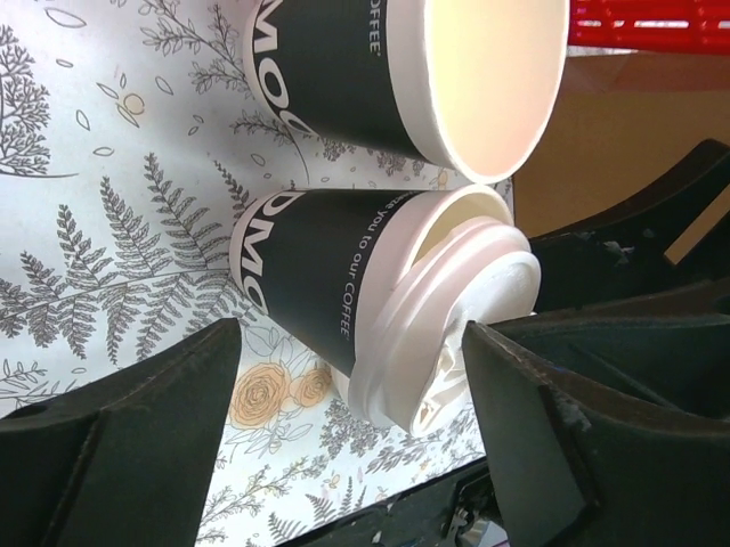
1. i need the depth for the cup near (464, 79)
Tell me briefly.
Somewhere near 17.0cm.
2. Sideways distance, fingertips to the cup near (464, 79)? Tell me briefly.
4.2cm to the right, roughly.
